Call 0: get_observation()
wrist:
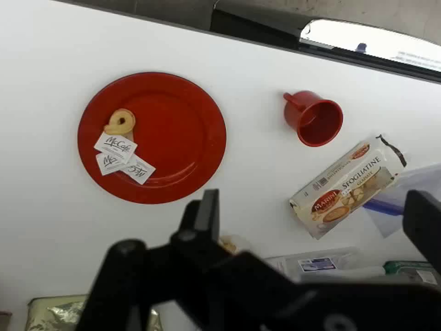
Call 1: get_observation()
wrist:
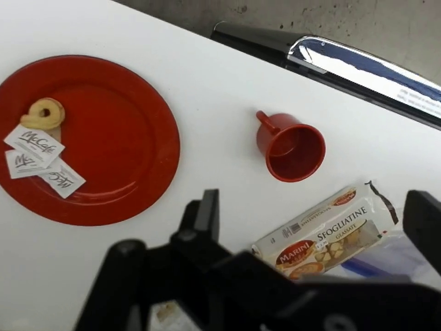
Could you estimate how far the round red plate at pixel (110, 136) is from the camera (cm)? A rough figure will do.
51 centimeters
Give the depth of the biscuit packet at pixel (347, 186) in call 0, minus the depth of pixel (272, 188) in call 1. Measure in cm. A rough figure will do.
14 centimeters
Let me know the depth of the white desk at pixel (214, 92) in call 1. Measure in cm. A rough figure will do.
51 centimeters
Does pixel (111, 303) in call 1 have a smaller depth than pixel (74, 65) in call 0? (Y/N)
Y
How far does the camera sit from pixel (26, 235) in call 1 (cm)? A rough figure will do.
56 centimeters
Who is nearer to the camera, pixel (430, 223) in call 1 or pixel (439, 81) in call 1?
Pixel (430, 223) in call 1
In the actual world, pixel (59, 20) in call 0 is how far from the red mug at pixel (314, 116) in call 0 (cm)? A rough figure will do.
47 centimeters
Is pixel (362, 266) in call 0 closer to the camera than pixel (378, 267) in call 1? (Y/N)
N
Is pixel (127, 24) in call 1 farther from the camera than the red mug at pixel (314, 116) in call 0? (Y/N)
N
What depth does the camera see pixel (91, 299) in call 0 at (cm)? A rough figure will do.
9 centimeters
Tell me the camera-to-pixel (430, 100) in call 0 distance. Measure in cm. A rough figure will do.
72 centimeters
